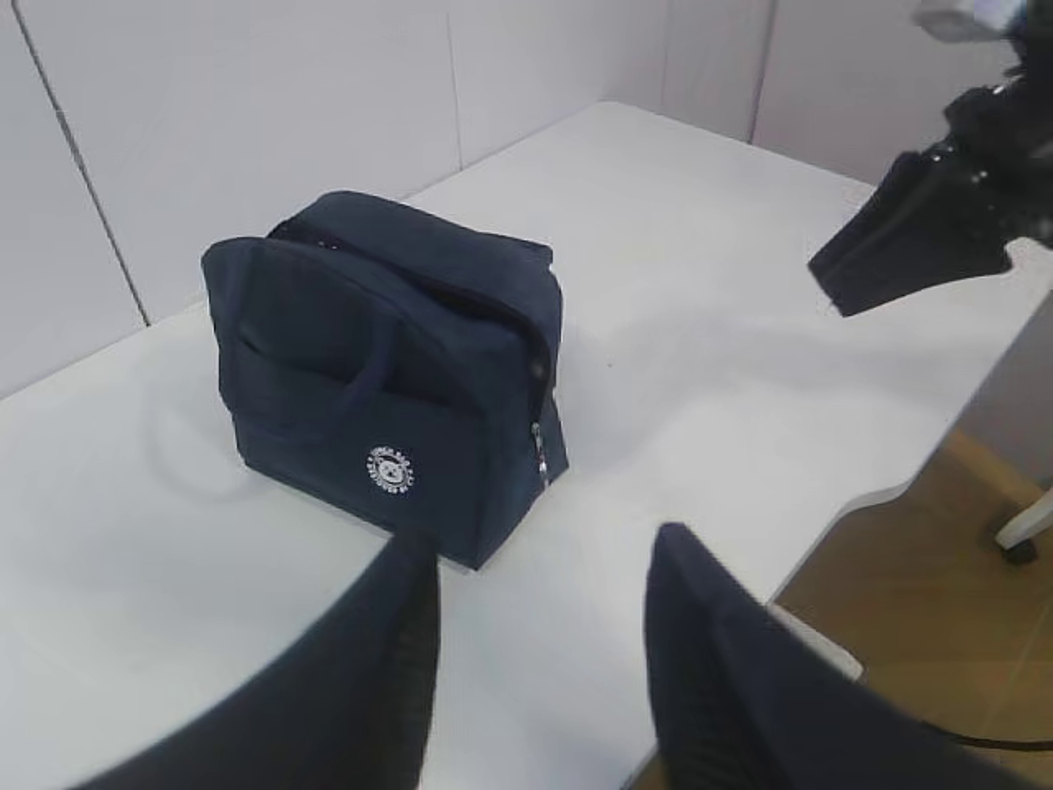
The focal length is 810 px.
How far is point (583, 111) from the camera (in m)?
1.055
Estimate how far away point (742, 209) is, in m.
0.873
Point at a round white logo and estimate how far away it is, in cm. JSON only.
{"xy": [389, 468], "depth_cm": 49.6}
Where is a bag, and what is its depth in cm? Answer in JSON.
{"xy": [389, 333], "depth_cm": 43.9}
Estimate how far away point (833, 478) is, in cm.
59.7
